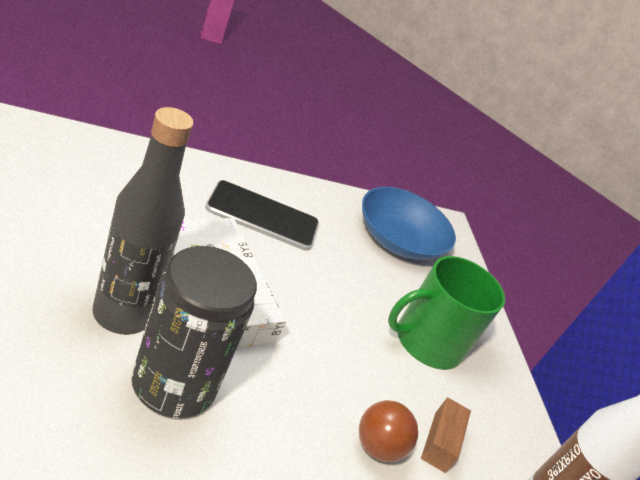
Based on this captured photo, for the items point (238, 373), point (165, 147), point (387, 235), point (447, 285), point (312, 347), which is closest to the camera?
point (165, 147)

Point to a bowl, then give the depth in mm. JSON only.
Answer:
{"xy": [407, 223], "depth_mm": 977}

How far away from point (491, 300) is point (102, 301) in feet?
1.388

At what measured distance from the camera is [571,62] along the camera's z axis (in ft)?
9.457

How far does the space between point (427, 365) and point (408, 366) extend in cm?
2.6

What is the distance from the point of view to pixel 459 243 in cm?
99.6

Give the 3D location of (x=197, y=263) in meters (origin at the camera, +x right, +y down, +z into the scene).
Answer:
(-0.099, 0.019, 0.558)

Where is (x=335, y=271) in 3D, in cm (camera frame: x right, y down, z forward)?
(1.9, 3.9, 84.9)

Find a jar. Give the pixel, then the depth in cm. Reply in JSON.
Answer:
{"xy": [193, 330], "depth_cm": 53.7}

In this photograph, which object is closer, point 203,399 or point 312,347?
point 203,399

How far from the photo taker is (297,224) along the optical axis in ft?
2.883

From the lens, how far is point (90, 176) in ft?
2.687

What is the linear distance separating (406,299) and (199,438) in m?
0.262

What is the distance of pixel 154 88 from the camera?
2.330 metres

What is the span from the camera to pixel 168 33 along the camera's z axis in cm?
266.7

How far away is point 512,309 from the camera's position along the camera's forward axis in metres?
2.108

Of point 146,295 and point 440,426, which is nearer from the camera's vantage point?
point 146,295

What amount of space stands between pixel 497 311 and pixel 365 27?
2.932m

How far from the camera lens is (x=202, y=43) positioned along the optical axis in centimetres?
270.6
